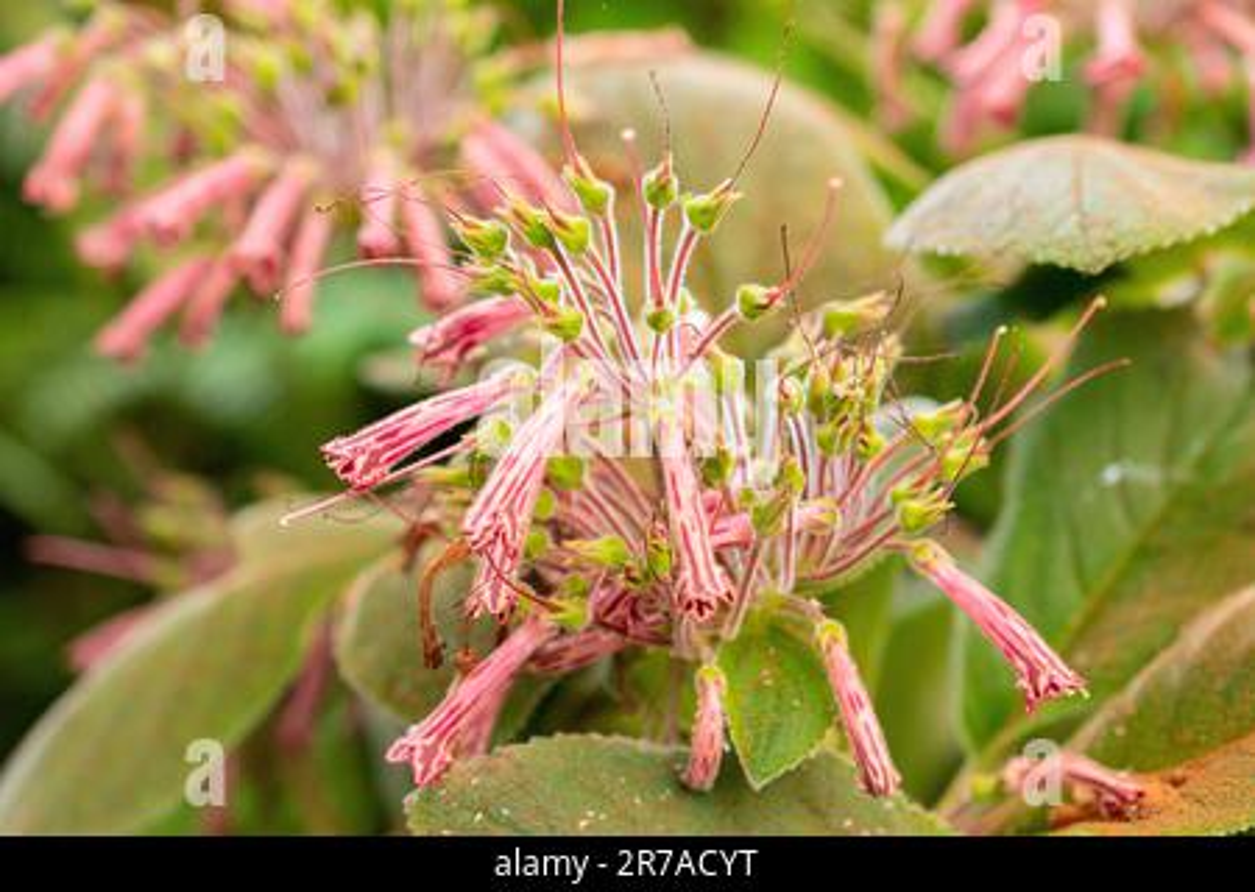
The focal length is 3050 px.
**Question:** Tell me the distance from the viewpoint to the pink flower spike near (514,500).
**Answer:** 0.405 meters

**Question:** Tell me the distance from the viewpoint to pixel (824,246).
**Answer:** 0.519 meters

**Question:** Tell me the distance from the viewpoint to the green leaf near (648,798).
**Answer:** 0.433 meters

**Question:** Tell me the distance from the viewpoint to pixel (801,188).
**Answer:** 0.534 meters

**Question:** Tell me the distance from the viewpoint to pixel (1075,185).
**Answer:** 0.460 meters

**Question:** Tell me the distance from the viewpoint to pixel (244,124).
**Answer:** 0.561 meters

